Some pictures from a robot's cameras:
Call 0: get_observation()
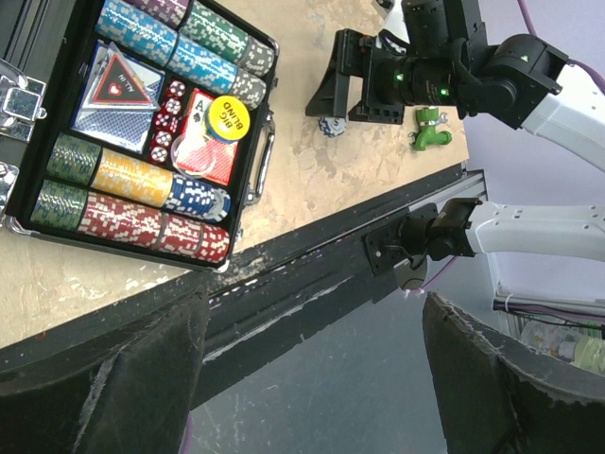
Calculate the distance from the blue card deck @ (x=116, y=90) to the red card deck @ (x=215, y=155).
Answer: 11.6 centimetres
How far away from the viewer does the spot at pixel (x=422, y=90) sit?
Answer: 44.6 centimetres
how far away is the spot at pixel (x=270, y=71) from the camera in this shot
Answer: 50.4 centimetres
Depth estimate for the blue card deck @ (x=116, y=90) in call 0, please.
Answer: 40.2 centimetres
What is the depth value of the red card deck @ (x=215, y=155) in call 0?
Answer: 47.0 centimetres
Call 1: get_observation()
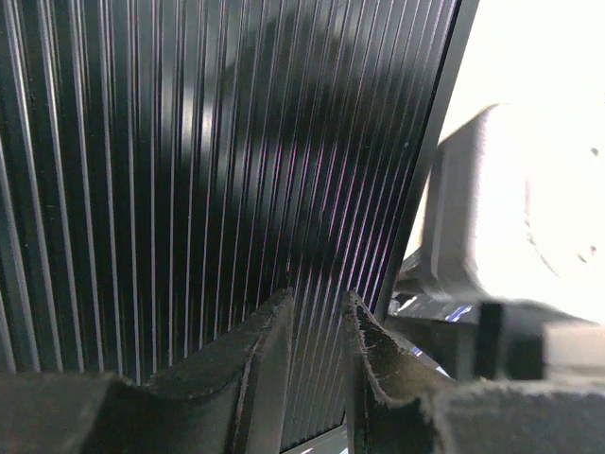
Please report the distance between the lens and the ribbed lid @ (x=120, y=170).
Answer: 13.0 centimetres
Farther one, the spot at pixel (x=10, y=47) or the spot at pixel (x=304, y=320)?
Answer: the spot at pixel (x=304, y=320)
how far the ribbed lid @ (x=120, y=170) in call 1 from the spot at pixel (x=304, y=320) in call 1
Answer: 10.5 centimetres
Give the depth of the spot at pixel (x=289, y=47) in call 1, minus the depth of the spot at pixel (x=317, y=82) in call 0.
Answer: -46.3 centimetres
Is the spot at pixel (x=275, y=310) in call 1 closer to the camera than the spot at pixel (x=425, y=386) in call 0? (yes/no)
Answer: yes
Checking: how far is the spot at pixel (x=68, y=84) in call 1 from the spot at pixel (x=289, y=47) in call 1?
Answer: 6.6 centimetres
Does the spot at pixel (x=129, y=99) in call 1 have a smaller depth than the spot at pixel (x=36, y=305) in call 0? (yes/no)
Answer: yes
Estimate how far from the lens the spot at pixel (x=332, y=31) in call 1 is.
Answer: 14.2 centimetres
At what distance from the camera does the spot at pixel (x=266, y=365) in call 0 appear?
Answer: 53.2 centimetres
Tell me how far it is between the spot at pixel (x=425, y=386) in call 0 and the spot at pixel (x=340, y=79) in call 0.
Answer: 56.6 centimetres
